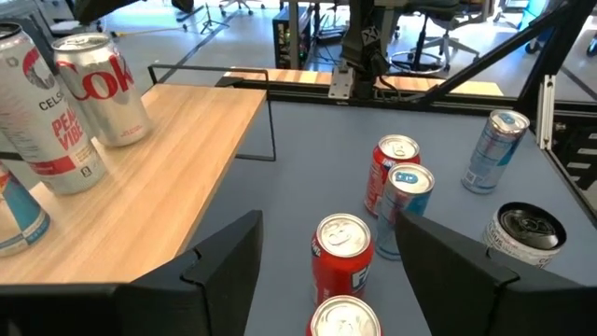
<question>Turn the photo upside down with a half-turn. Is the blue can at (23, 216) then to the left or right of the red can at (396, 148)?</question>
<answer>Right.</answer>
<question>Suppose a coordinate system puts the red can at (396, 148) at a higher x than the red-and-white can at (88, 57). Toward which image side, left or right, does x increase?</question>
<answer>Right.</answer>
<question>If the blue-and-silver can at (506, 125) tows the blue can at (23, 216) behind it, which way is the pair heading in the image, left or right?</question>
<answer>Right.</answer>
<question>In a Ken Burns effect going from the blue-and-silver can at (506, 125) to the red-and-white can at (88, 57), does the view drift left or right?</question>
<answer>Left.</answer>
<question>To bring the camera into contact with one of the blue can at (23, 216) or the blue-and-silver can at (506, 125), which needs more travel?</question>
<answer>The blue-and-silver can.</answer>
